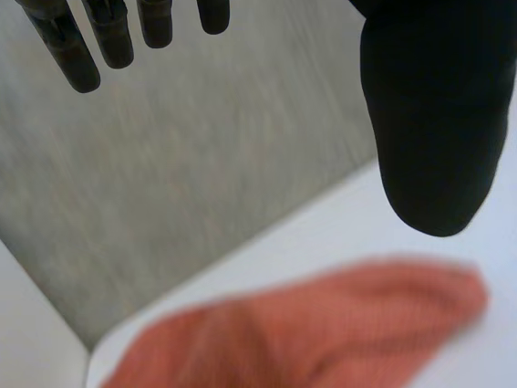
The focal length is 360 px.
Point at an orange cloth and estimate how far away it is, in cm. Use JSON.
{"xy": [316, 334], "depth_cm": 29.2}
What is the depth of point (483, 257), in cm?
34.4
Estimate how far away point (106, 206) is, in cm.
55.5
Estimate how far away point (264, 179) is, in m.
0.61
